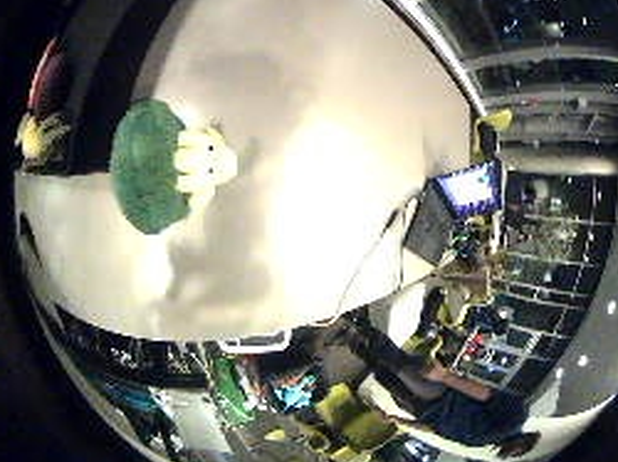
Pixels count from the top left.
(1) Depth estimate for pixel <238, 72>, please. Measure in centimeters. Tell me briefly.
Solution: Its depth is about 22.3 centimetres.
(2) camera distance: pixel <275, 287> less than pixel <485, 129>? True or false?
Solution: true
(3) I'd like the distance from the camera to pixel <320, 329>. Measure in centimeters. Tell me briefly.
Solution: That's 137.3 centimetres.
